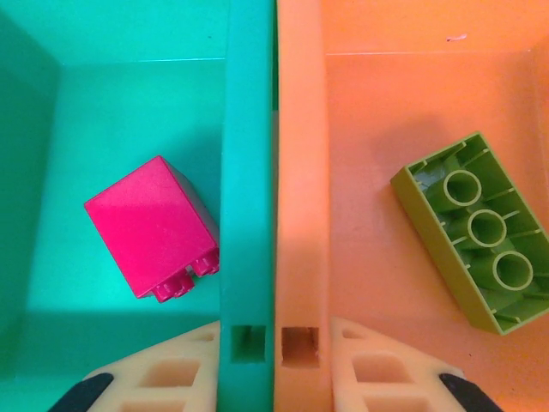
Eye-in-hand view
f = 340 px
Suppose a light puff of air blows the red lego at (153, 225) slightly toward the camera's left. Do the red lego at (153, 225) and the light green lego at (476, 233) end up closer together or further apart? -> further apart
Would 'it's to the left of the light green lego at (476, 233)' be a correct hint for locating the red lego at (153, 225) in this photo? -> yes
